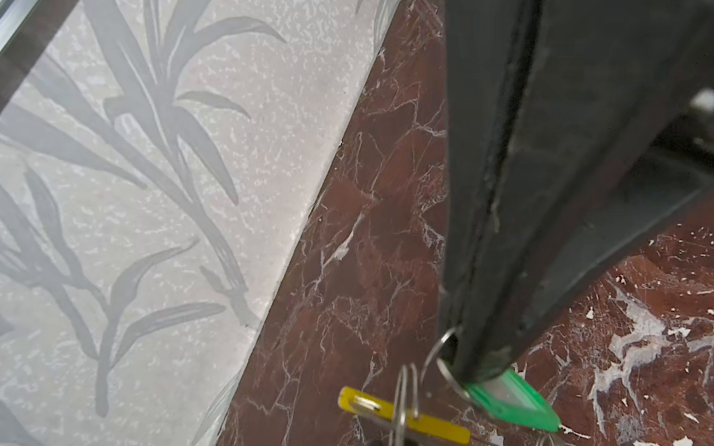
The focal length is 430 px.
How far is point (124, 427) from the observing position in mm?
549

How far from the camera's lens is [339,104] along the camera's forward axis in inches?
28.33

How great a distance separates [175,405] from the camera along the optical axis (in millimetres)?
585

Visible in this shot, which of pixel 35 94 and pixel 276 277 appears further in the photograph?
pixel 276 277

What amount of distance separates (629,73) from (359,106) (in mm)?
656

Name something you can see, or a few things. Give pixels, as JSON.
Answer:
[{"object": "keyring", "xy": [442, 428]}]

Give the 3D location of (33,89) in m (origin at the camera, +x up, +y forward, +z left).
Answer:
(0.130, 0.482, 0.332)

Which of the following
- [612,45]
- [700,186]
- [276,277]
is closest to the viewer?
[612,45]

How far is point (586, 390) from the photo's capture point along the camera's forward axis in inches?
11.82

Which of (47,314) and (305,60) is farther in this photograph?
(305,60)

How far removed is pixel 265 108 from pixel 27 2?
27.6cm

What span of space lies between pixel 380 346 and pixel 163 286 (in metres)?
0.295

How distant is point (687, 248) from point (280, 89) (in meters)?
0.547

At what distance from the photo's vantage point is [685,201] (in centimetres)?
8.3

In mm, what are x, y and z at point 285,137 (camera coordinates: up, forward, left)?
(121, 667, 105)

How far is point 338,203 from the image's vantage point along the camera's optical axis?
613 millimetres

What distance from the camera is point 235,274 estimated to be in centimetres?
62.7

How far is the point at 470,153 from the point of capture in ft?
0.246
